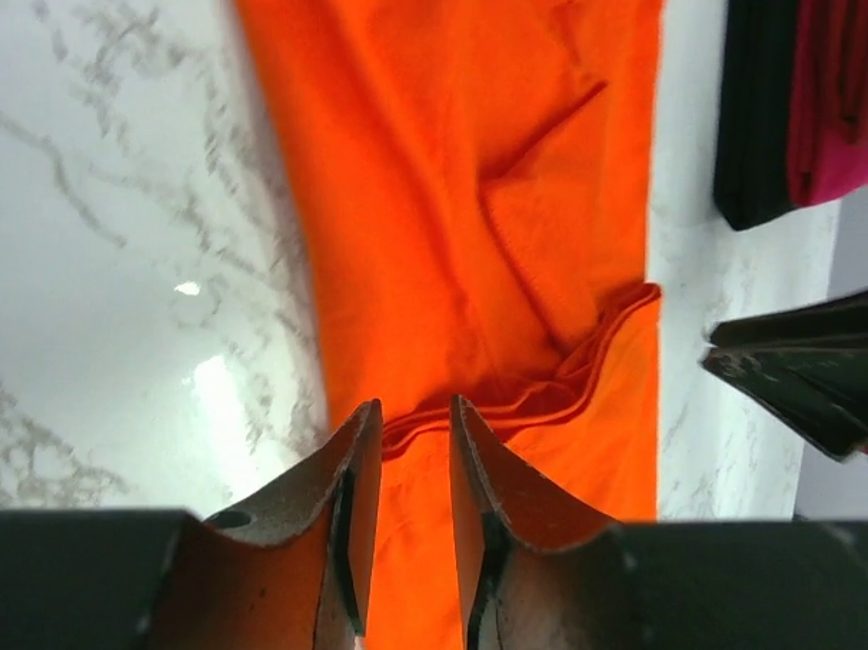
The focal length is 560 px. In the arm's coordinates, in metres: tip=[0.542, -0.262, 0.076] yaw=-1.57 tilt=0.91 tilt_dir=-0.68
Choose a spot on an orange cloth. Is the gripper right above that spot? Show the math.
Orange cloth: pixel (465, 133)
Spot straight below the gripper: (304, 364)
Error right in the picture: about 0.055 m
Error up in the picture: about 0.078 m
Picture right, in the arm's axes = (cos(yaw), sin(yaw)) = (cos(-1.57), sin(-1.57)) = (0.001, -1.000)
Picture up, in the arm's axes = (-sin(yaw), cos(yaw)) = (1.000, 0.001)
Move = error right * picture right + error up * picture up = 0.055 * (0.001, -1.000) + 0.078 * (1.000, 0.001) = (0.078, -0.055) m
Goal = tip + move = (0.542, -0.262) + (0.078, -0.055) = (0.620, -0.317) m
Length of the move = sqrt(0.078^2 + (-0.055)^2) = 0.095 m
Lined up (within 0.02 m)? 0.095 >= 0.02, so no
